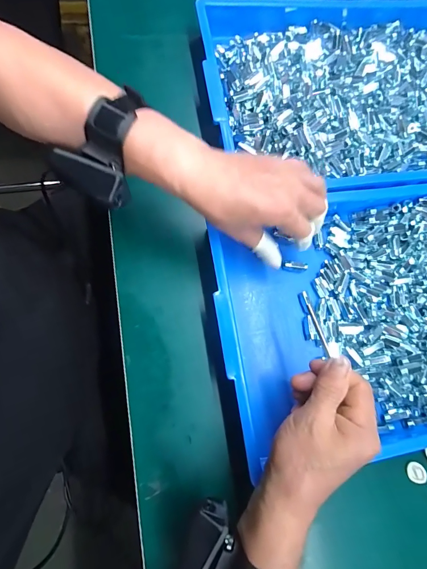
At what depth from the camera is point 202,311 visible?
39.0 centimetres

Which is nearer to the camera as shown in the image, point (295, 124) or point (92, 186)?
point (92, 186)

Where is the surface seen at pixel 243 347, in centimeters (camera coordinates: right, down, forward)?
(3.4, 7.1, 37.3)

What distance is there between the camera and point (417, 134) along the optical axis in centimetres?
43.7

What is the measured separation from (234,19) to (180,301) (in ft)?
1.294

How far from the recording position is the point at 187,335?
1.239 feet

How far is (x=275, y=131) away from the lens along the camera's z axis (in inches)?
16.29

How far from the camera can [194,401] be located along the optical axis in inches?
14.04

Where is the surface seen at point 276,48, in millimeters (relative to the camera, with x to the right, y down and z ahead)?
(84, -315, 456)

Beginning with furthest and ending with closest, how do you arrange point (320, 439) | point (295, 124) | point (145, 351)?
point (295, 124)
point (145, 351)
point (320, 439)

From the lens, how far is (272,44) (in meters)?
0.468

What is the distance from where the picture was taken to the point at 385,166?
42.2 centimetres

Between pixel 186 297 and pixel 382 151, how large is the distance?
0.305 m

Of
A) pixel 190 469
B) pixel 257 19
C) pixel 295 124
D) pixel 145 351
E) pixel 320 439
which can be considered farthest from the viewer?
pixel 257 19

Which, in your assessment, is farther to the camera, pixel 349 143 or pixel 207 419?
pixel 349 143

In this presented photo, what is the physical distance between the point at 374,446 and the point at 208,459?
16.2 centimetres

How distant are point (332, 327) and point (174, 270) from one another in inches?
7.65

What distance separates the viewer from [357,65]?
1.407 ft

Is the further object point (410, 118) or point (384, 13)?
point (384, 13)

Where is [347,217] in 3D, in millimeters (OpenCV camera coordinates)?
(170, -84, 424)

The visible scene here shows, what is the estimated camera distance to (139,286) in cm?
38.7

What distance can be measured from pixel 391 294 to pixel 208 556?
0.328m

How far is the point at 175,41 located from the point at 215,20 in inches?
2.36
